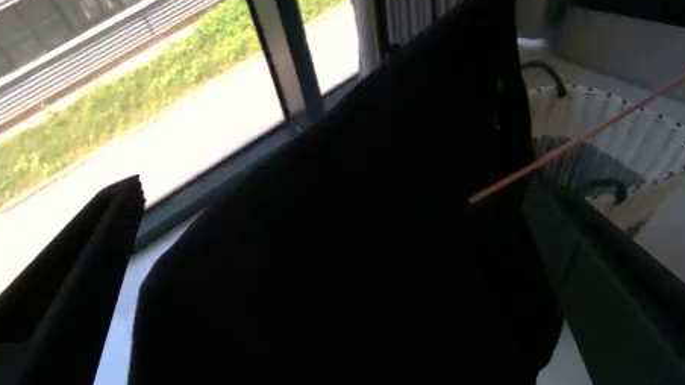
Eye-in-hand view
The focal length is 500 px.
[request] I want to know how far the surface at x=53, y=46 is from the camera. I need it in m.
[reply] around 2.82 metres
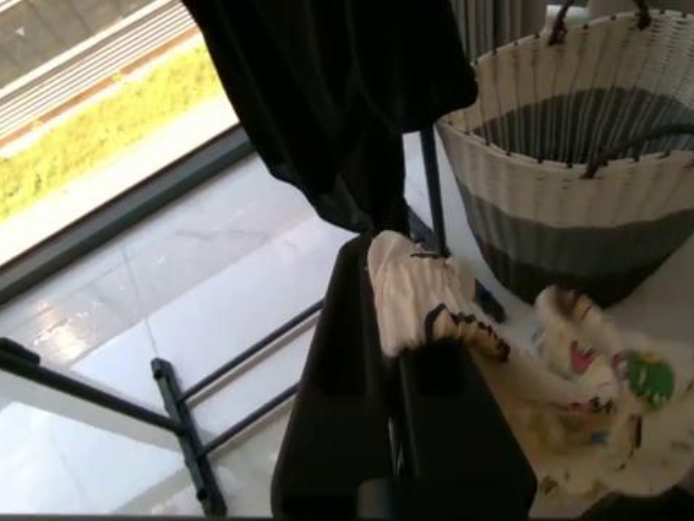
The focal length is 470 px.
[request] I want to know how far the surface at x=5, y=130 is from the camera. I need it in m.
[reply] around 2.59 metres
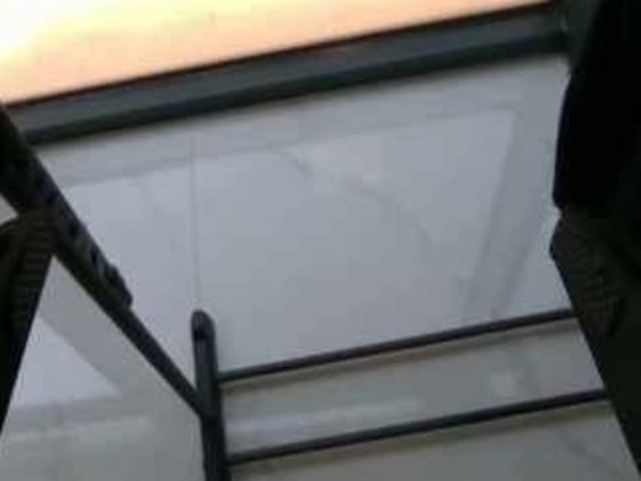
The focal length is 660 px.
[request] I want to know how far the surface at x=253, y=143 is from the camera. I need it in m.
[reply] around 1.08 metres
